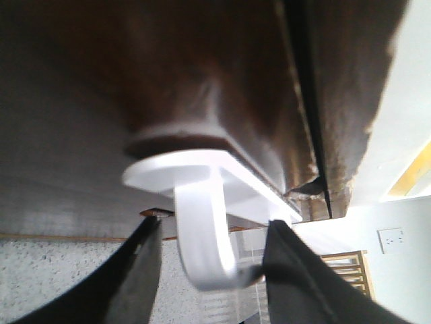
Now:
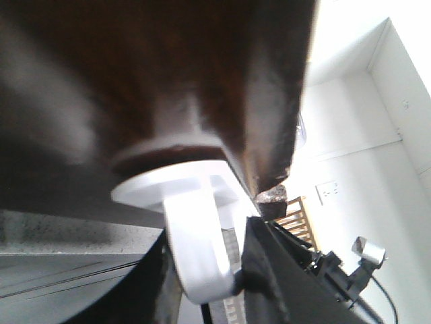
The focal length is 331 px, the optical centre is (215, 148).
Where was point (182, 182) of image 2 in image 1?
moved
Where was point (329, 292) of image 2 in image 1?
on the gripper
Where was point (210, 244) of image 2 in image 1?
moved
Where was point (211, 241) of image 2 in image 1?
moved
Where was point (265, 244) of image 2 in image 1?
on the gripper
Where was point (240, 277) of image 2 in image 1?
on the gripper
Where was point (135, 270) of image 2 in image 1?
on the gripper
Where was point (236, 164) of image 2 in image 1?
moved
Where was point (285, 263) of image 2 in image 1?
on the gripper
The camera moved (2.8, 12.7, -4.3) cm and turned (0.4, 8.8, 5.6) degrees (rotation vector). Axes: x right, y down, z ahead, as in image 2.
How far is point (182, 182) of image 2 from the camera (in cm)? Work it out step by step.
Match in image 1: it moved, so can't triangulate
Depth ≈ 7.9 cm
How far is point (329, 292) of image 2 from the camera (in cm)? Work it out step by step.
Match in image 1: it moves with the camera, so can't triangulate
Depth ≈ 7.3 cm
